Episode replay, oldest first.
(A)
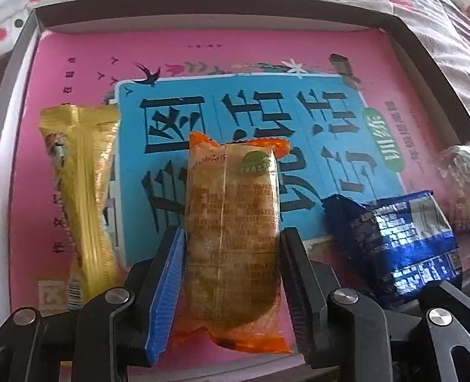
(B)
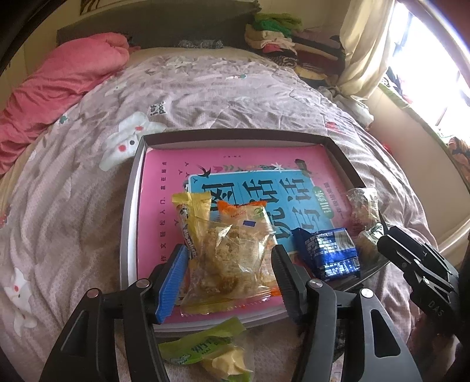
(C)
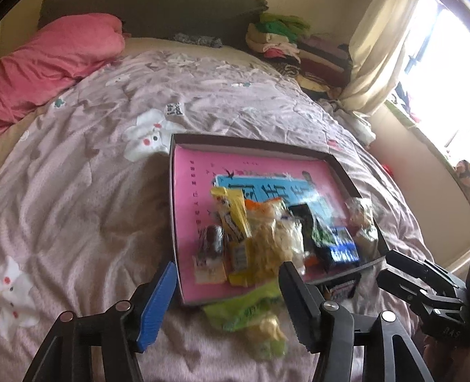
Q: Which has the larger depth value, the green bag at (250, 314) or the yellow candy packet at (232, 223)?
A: yellow candy packet
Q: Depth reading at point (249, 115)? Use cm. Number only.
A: 48.0
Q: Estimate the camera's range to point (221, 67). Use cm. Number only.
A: 74.1
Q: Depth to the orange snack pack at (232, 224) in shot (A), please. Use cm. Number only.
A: 12.6
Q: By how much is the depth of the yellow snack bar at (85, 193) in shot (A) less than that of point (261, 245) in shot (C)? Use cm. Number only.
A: 6.5
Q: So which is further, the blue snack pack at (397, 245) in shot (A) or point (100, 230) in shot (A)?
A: blue snack pack at (397, 245) in shot (A)
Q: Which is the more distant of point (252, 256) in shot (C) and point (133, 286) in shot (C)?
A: point (252, 256) in shot (C)
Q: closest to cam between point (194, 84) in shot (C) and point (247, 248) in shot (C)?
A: point (247, 248) in shot (C)
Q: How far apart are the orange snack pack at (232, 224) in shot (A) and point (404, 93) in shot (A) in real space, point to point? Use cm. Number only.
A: 18.9
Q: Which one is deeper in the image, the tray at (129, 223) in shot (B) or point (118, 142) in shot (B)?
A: point (118, 142) in shot (B)
